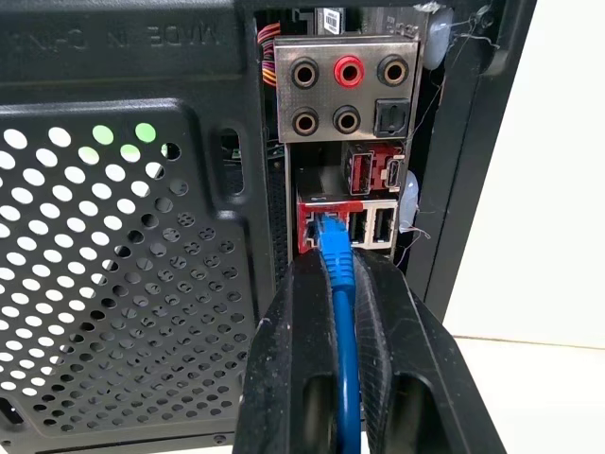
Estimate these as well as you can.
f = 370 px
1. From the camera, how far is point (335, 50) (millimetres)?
96 millimetres
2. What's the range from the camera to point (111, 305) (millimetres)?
129 millimetres
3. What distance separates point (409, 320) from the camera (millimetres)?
66 millimetres
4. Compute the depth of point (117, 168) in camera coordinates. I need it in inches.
4.0 inches
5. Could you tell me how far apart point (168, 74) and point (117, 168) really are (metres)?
0.030 metres
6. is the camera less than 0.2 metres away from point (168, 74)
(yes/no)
yes
